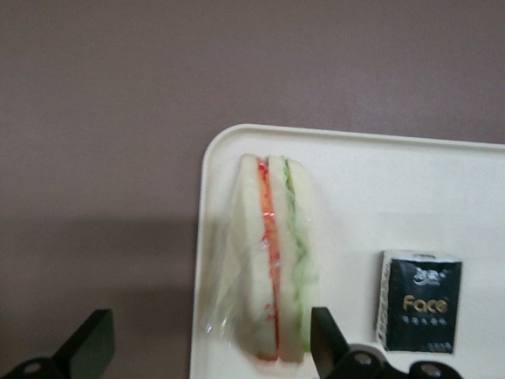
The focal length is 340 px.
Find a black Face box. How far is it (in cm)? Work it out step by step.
Pixel: (419, 292)
Endpoints: (414, 350), (423, 252)
Apparent span = √((423 - 414)² + (350 - 252)²) = 98 px
Real span ≈ 7.5 cm
Distance = focal length · real span / apparent span = 340 · 7.5 / 98 = 26.0 cm
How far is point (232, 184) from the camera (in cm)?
27.2
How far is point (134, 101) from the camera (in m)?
0.27
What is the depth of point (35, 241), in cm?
27.7
